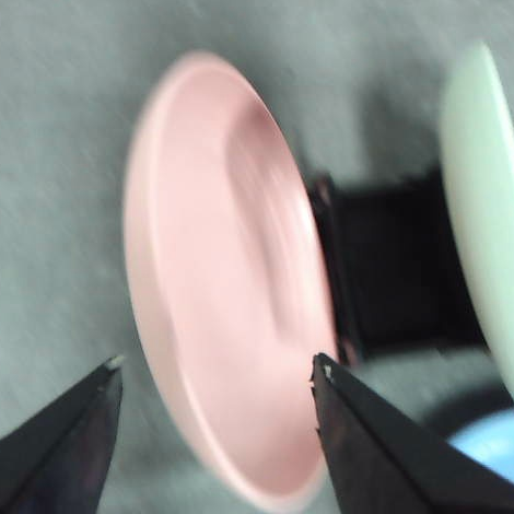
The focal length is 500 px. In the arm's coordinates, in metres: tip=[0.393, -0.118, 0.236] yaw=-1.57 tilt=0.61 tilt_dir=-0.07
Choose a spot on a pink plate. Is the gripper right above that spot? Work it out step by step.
Pink plate: at (222, 318)
Where the gripper would land: (206, 377)
Error right in the image ≈ 0.006 m
Error up in the image ≈ 0.028 m
Image right, in the arm's axes = (cos(yaw), sin(yaw)) = (cos(-1.57), sin(-1.57)) = (0.001, -1.000)
Image up, in the arm's axes = (-sin(yaw), cos(yaw)) = (1.000, 0.001)
Move = error right · image right + error up · image up = 0.006 · (0.001, -1.000) + 0.028 · (1.000, 0.001) = (0.028, -0.006) m
Goal = tip + move = (0.393, -0.118) + (0.028, -0.006) = (0.421, -0.124) m
Distance to move = √(0.028² + (-0.006)²) = 0.029 m
Lined up (within 0.02 m)? 0.029 ≥ 0.02, so no
